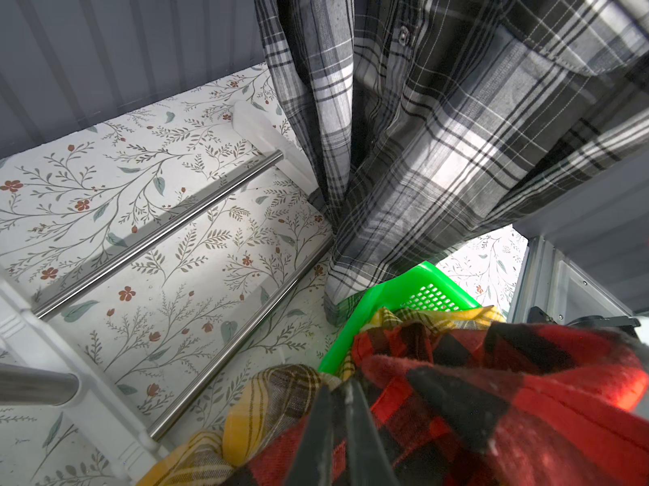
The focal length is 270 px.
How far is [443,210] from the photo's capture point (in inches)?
9.10

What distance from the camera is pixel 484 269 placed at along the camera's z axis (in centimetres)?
52.5

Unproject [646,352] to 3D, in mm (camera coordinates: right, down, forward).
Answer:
(145, 46, 115)

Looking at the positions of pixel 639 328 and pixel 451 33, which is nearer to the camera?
pixel 451 33

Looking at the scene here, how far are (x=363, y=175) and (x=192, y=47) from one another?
1.312 feet

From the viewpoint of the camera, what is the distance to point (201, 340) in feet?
1.08

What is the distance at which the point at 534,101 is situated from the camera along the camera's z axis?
0.17m

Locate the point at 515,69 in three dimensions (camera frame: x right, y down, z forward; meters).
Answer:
(0.119, -0.100, 0.163)

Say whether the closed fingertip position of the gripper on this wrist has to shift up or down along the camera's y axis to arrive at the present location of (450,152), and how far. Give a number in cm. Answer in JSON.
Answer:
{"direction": "up", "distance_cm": 11.5}

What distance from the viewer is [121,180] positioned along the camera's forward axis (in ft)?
1.28

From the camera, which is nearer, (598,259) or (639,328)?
(639,328)

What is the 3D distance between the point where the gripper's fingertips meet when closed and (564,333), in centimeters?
14.4

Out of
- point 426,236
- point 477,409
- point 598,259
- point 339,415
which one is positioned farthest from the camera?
point 598,259

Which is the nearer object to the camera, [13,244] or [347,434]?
[347,434]

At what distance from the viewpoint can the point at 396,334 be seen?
290 millimetres

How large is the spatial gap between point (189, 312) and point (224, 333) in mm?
49

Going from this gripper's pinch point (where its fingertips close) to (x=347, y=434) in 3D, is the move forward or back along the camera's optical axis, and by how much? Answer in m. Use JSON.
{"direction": "back", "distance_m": 0.024}

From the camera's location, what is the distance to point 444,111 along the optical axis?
0.641 feet

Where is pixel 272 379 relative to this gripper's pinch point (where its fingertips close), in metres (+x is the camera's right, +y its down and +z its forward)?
(-0.047, 0.057, 0.136)

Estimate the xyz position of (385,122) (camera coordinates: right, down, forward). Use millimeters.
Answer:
(61, -112, 267)

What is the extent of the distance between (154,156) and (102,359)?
0.27 m

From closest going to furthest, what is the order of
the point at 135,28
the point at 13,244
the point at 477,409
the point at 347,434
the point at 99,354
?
the point at 347,434
the point at 477,409
the point at 99,354
the point at 13,244
the point at 135,28

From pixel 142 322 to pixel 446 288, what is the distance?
37.5 cm

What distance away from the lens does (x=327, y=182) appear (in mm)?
323

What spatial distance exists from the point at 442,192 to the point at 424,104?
0.07 meters

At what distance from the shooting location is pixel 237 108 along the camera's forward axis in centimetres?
47.1

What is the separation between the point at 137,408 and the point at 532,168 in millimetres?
412
